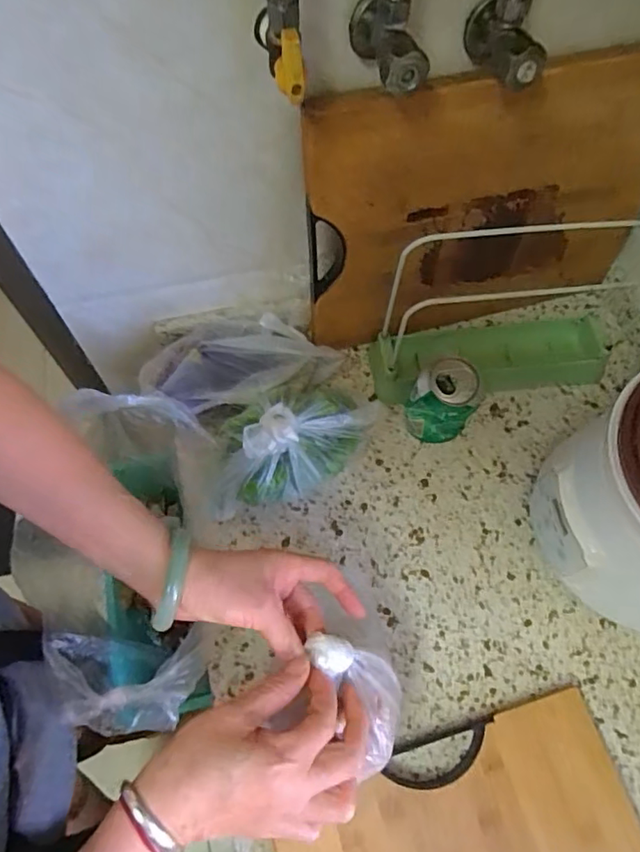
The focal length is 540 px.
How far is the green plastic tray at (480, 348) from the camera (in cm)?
65.6
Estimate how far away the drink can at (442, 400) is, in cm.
58.6
